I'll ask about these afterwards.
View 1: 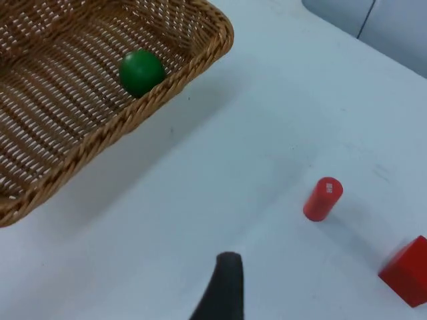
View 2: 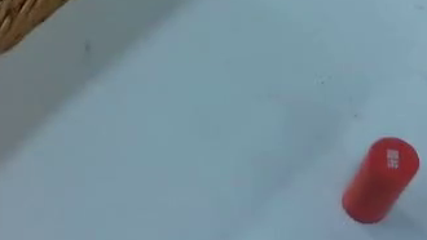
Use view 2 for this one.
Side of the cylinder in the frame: right.
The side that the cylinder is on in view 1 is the right.
